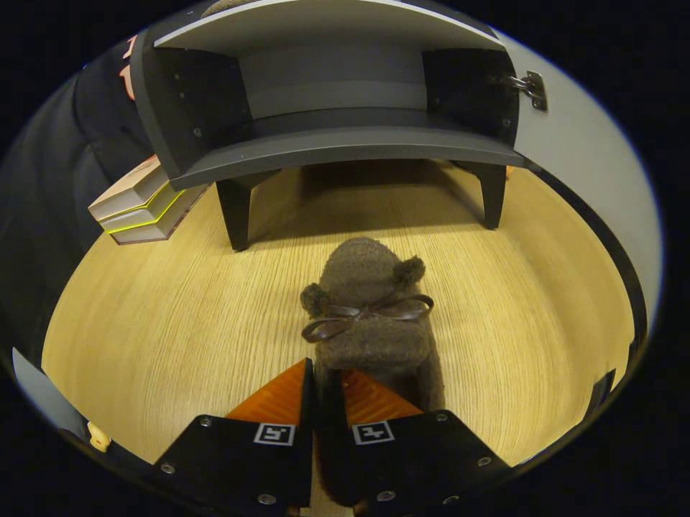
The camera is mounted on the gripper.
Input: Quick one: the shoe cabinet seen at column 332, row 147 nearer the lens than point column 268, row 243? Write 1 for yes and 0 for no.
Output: 1
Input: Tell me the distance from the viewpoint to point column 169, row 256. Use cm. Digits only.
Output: 25
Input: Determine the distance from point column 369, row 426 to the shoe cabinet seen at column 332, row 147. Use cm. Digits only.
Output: 19
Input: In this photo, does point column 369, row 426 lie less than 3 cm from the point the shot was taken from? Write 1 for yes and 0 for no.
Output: 0
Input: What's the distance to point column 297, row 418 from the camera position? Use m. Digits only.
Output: 0.07
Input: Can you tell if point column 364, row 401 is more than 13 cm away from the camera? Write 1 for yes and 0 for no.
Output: 0
